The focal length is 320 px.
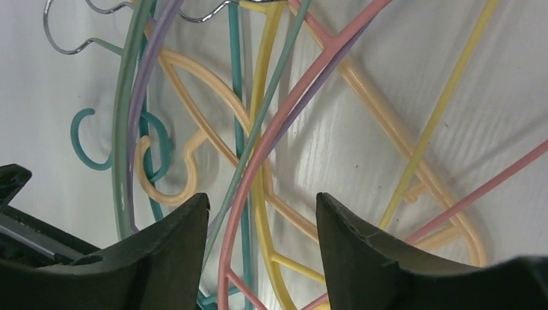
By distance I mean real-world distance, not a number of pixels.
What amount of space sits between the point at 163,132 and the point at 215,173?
0.189ft

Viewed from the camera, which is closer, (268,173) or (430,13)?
(430,13)

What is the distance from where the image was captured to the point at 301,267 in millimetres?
244

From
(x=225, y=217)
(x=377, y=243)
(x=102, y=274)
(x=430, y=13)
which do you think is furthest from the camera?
(x=225, y=217)

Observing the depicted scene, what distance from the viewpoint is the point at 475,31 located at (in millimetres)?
181

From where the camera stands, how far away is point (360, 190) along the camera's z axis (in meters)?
0.23

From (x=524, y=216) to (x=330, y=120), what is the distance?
0.13 metres

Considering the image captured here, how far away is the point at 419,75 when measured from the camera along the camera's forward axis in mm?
199

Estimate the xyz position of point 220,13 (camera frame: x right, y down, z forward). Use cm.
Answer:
(-4.0, -10.4, 23.7)

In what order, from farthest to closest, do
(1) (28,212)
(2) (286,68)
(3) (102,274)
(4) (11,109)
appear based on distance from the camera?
1. (1) (28,212)
2. (4) (11,109)
3. (2) (286,68)
4. (3) (102,274)

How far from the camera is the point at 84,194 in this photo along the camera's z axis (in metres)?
0.35

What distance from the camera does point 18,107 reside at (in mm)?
366

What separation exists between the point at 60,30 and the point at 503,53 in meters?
0.37

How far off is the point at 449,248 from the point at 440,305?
0.19m

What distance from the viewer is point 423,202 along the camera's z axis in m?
0.21

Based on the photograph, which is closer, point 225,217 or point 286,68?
point 286,68

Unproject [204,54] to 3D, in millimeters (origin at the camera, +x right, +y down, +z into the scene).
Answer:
(-54, -78, 250)

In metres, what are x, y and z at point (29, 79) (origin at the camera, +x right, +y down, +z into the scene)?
(-0.268, -0.083, 0.346)

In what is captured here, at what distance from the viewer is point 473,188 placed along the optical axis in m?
0.20

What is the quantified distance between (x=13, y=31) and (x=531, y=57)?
0.45 m

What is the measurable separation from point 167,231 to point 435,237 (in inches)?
7.31

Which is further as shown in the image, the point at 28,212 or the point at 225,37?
the point at 28,212

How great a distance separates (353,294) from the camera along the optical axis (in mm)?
86
